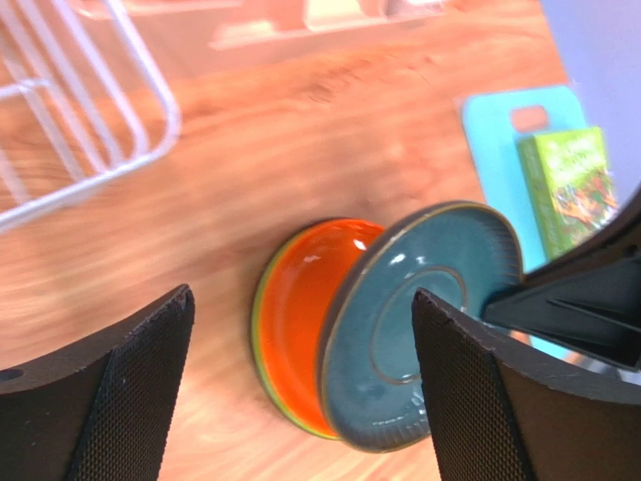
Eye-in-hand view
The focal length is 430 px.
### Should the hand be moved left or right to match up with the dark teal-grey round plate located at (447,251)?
right

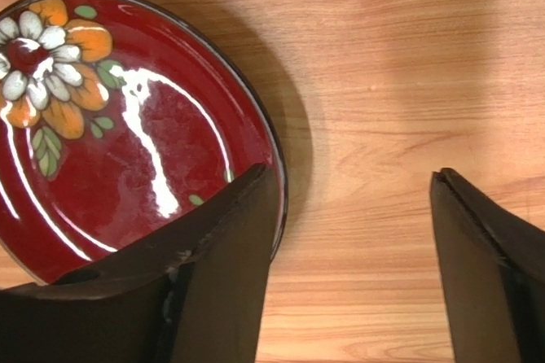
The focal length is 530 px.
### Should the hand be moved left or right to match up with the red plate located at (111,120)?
left

